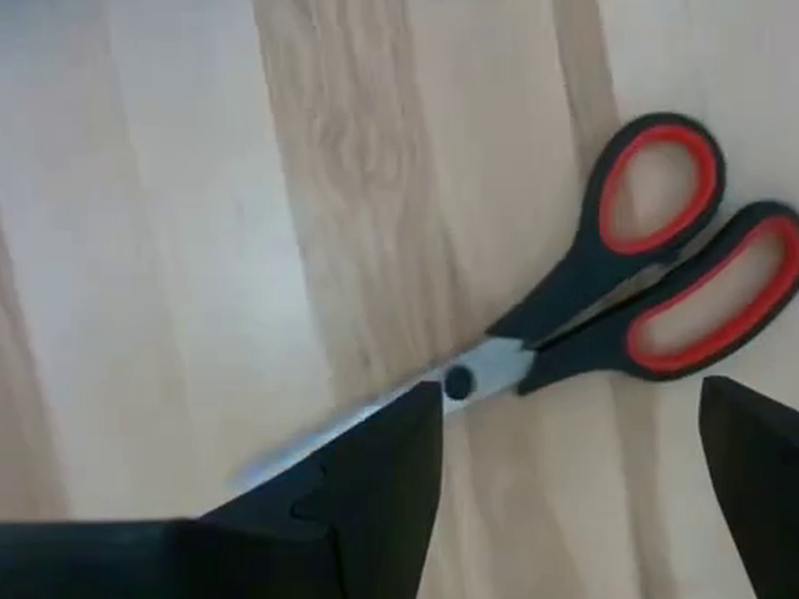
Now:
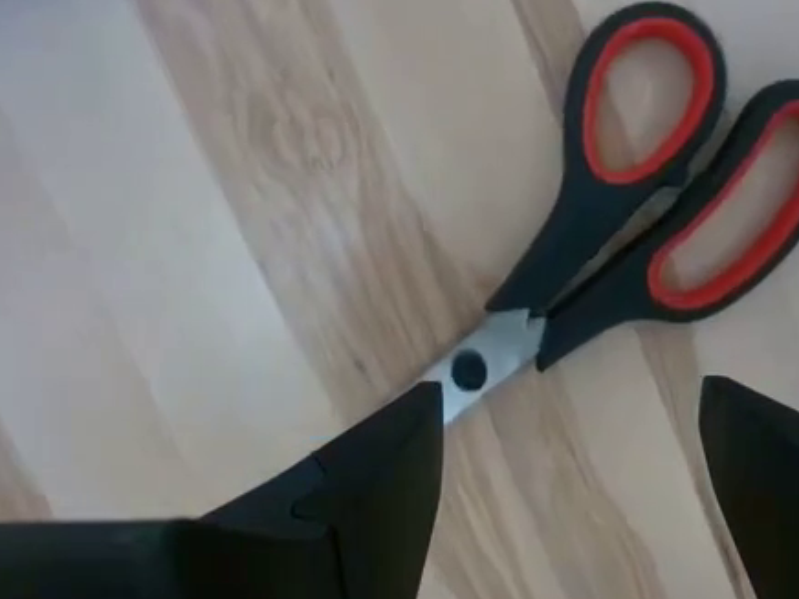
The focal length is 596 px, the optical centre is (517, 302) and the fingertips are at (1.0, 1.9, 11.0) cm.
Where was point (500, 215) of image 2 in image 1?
[516, 255]
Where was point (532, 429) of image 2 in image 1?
[501, 447]
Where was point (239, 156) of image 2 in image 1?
[307, 152]
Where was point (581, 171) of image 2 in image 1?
[592, 234]
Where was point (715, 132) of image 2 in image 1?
[707, 228]
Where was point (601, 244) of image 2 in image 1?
[595, 299]
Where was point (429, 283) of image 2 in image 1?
[443, 299]
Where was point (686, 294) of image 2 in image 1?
[656, 356]
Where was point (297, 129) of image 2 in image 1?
[363, 145]
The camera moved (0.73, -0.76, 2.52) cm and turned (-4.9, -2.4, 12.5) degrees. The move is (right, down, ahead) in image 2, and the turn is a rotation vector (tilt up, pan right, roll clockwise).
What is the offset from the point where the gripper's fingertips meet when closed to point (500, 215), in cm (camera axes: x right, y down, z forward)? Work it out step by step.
In image 1: (516, 255)
Lens distortion: small
Corrected for the turn = (516, 255) rotated by (4.9, 2.4, -12.5) degrees = (525, 202)
Disparity in x = 525 - 500 = 25 px
Pixels from centre = 525 - 517 = 8 px
Depth = (focal length * move right - pixels from centre * move ahead) / disparity = (596 * 0.73 - 8 * 2.52) / 25 = (435.08 - 20.16) / 25 = 414.92 / 25 = 16.6 cm
Right of the camera = (x - centre x) * depth / focal length = (500 - 517) * 16.6 / 596 = -0.5 cm
Down from the camera = (y - centre y) * depth / focal length = (215 - 302) * 16.6 / 596 = -2.4 cm
Offset = (right, down, depth) - fingertips = (-0.5, -2.4, 16.6) - (1.0, 1.9, 11.0) = (-1.5, -4.3, 5.6) cm
Would the fingertips close on that exact spot? no
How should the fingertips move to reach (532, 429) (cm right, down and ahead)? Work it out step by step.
In image 1: (501, 447)
Lens distortion: small
Corrected for the turn = (501, 447) rotated by (4.9, 2.4, -12.5) degrees = (552, 392)
Disparity in y = 392 - 429 = -37 px
Pixels from centre = 392 - 302 = 90 px
Depth = (focal length * move down - pixels from centre * move ahead) / disparity = (596 * (-0.76) - 90 * 2.52) / (-37) = (-452.96 - 226.8) / (-37) = -679.76 / (-37) = 18.4 cm
Right of the camera = (x - centre x) * depth / focal length = (532 - 517) * 18.4 / 596 = 0.5 cm
Down from the camera = (y - centre y) * depth / focal length = (429 - 302) * 18.4 / 596 = 3.9 cm
Offset = (right, down, depth) - fingertips = (0.5, 3.9, 18.4) - (1.0, 1.9, 11.0) = (-0.5, 2.0, 7.4) cm
Would the fingertips close on that exact spot? no
